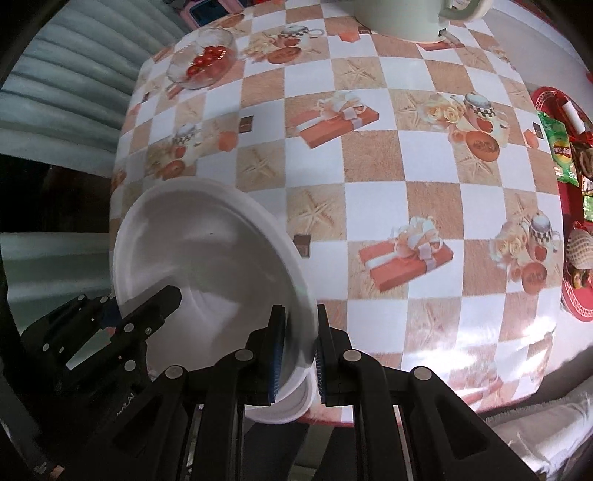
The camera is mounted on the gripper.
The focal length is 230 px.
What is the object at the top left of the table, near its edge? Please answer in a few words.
A clear bowl with small red items.

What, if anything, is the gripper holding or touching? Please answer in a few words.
A white bowl.

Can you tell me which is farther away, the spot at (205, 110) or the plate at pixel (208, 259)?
The spot at (205, 110) is farther.

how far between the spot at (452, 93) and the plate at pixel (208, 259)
Close to 31.1 cm.

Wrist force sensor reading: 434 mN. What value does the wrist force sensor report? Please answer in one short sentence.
The wrist force sensor reports 434 mN.

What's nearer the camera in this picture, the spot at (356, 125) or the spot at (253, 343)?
Closer: the spot at (253, 343)

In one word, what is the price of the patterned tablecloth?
Unknown.

